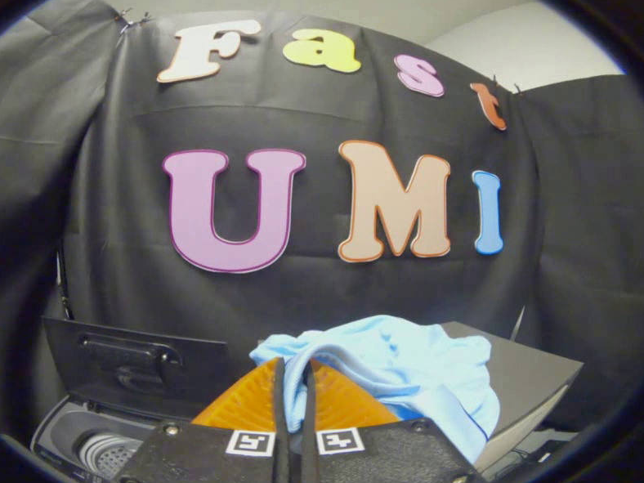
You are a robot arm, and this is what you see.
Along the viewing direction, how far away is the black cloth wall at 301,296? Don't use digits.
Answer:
twenty-two inches
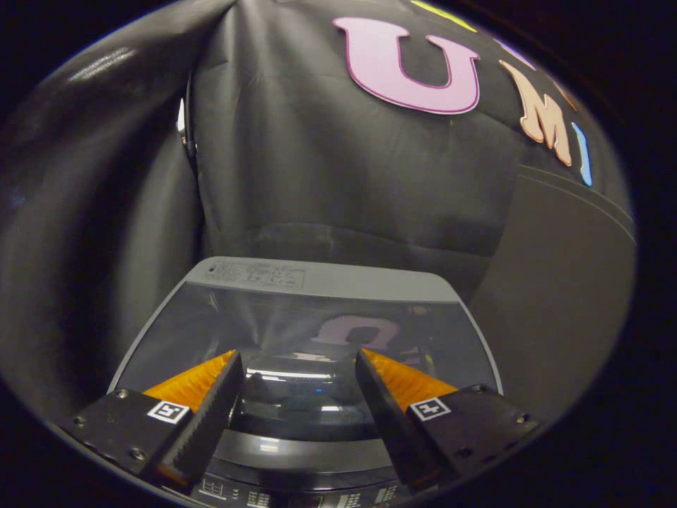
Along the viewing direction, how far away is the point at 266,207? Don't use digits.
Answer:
fifteen inches
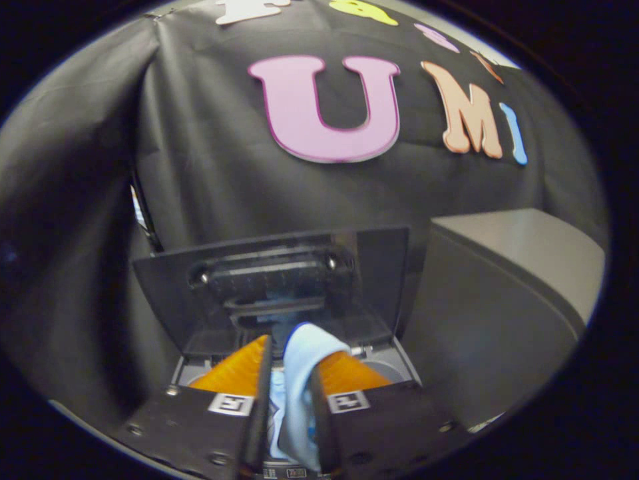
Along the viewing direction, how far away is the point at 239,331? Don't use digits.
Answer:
ten inches
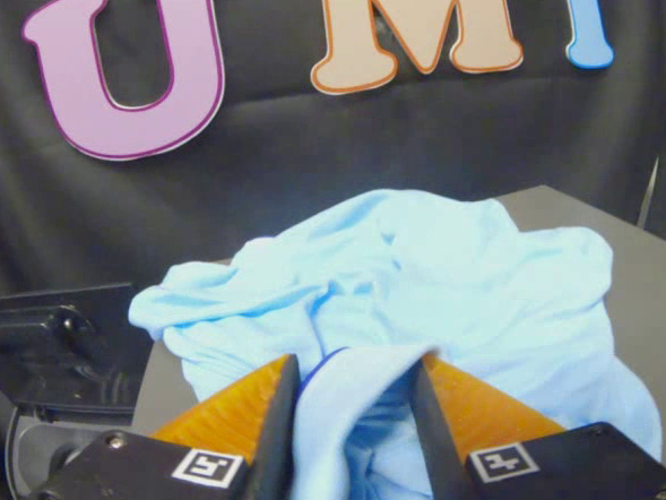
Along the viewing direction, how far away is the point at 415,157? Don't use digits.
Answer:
nineteen inches
